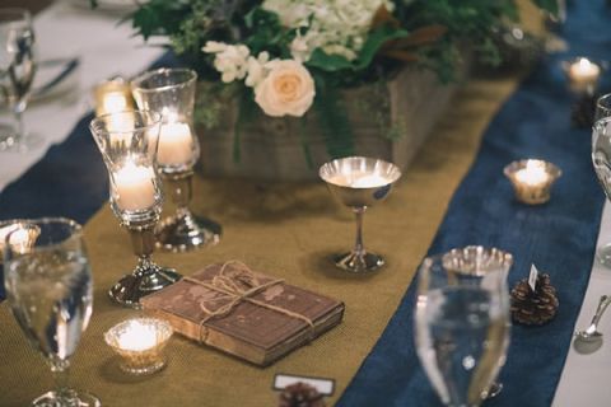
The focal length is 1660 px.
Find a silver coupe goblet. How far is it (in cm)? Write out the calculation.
Pixel: (359, 197)
Edge pixels: (359, 157), (359, 271)
Span in the image = 271 − 157 = 114 px
Real span ≈ 11.9 cm
Depth = focal length × real span ÷ span in the image = 1660 × 11.9 ÷ 114 = 173.3 cm
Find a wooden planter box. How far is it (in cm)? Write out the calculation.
Pixel: (368, 117)
Edge pixels: (200, 163), (449, 99)
Span in the image = √((449 − 200)² + (163 − 99)²) = 257 px
Real span ≈ 30.3 cm
Depth = focal length × real span ÷ span in the image = 1660 × 30.3 ÷ 257 = 195.7 cm
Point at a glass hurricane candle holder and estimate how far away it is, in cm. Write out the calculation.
Pixel: (135, 195)
Edge pixels: (125, 113), (138, 307)
Span in the image = √((138 − 125)² + (307 − 113)²) = 194 px
Real span ≈ 19.4 cm
Depth = focal length × real span ÷ span in the image = 1660 × 19.4 ÷ 194 = 166.0 cm
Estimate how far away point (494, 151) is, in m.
2.039
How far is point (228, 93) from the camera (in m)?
1.887
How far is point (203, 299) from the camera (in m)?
1.612
